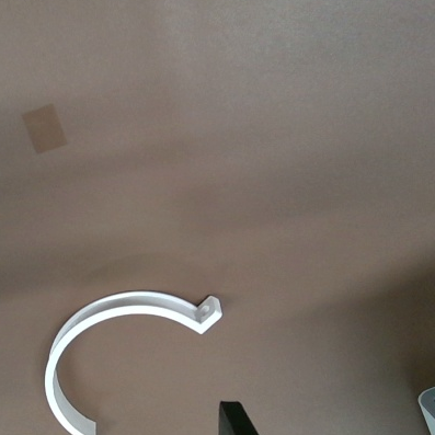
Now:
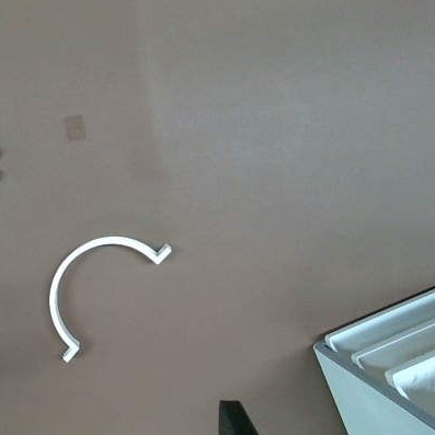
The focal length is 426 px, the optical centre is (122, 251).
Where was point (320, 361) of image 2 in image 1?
[429, 424]
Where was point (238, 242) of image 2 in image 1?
[321, 280]
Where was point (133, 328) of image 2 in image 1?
[167, 401]
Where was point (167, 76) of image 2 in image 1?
[203, 11]
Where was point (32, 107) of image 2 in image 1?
out of view
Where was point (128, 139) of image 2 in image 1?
[140, 139]
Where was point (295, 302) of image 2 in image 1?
[399, 349]
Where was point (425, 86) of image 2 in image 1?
out of view
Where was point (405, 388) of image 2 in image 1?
out of view
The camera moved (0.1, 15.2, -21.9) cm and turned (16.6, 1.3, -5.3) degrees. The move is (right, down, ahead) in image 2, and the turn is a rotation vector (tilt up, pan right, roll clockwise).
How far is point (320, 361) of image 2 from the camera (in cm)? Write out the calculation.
In image 1: (429, 424)
Lens distortion: small
Corrected for the turn = (429, 424) rotated by (-16.6, -1.3, 5.3) degrees = (446, 622)
Shift in y = 622 - 361 = 261 px
Pixels from centre = 622 - 251 = 371 px
Depth = (focal length × move down - pixels from centre × move ahead) / shift = (426 × 15.2 - 371 × (-21.9)) / 261 = (6475.2 - (-8124.9)) / 261 = 14600.1 / 261 = 55.9 cm
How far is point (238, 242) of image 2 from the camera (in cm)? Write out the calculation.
In image 1: (321, 280)
Lens distortion: small
Corrected for the turn = (321, 280) rotated by (-16.6, -1.3, 5.3) degrees = (313, 429)
Shift in y = 429 - 242 = 187 px
Pixels from centre = 429 - 251 = 178 px
Depth = (focal length × move down - pixels from centre × move ahead) / shift = (426 × 15.2 - 178 × (-21.9)) / 187 = (6475.2 - (-3898.2)) / 187 = 10373.4 / 187 = 55.5 cm
